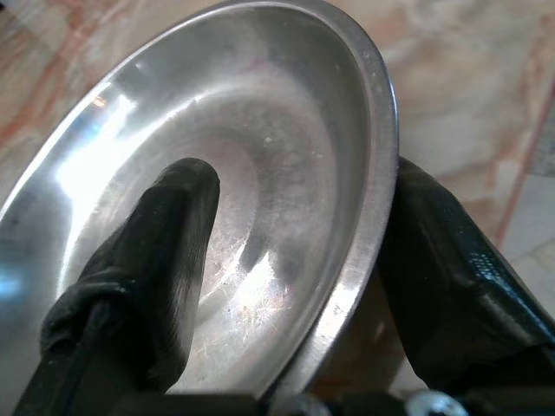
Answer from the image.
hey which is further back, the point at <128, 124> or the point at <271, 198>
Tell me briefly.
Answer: The point at <128, 124> is the farther one.
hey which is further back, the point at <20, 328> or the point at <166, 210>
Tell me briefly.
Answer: The point at <20, 328> is the farther one.
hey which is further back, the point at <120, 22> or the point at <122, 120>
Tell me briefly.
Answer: The point at <120, 22> is the farther one.
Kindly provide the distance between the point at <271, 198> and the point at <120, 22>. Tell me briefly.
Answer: Around 30.8 cm.
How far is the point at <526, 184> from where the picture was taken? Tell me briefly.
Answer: Looks like 10.4 cm.
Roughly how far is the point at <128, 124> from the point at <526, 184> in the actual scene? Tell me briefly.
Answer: Roughly 19.1 cm in a straight line.
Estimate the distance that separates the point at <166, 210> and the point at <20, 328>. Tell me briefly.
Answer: That's roughly 14.7 cm.
